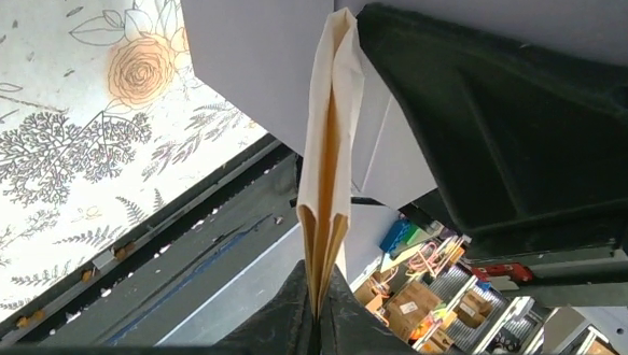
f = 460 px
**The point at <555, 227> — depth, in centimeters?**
13.0 centimeters

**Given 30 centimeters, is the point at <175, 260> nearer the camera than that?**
No

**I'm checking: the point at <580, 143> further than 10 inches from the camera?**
No

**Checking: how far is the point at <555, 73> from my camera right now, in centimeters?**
11.4 centimeters

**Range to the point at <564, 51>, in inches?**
4.7 inches

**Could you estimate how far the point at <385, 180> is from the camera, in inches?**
7.7 inches

